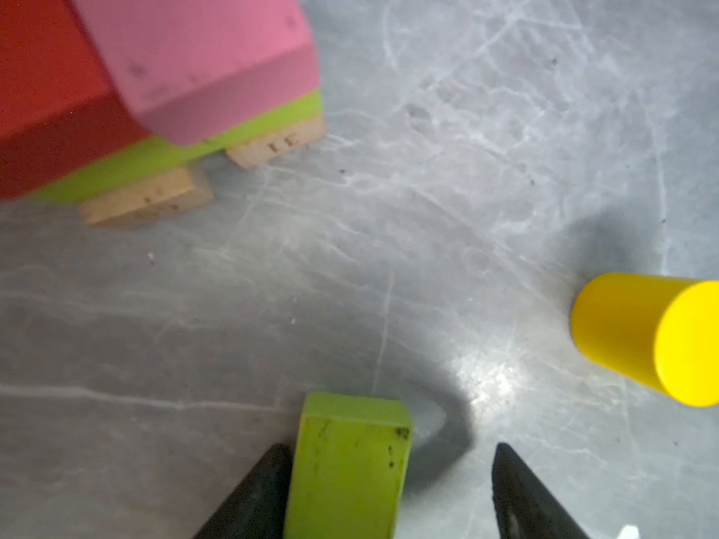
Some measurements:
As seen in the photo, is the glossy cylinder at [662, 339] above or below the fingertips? Above.
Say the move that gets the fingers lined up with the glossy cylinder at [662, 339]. 6.7 cm right, then 4.0 cm up.
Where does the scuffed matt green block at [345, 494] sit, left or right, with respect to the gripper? Left.
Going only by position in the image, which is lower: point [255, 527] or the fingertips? Point [255, 527].
